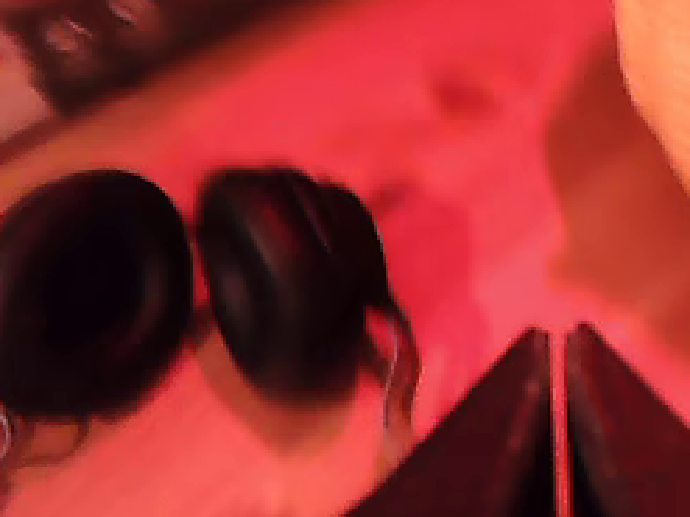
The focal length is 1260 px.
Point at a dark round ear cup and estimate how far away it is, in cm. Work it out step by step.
Position in the image: (82, 286)
Opposite edges: (78, 174), (78, 417)
Apparent size = 417 - 174 = 243 px
Physical size ≈ 7.4 cm
Distance from the camera = focal length × physical size / apparent size = 1260 × 7.4 / 243 = 38.4 cm
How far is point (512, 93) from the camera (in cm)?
49.8
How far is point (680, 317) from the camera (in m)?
0.411
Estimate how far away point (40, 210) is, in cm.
38.2
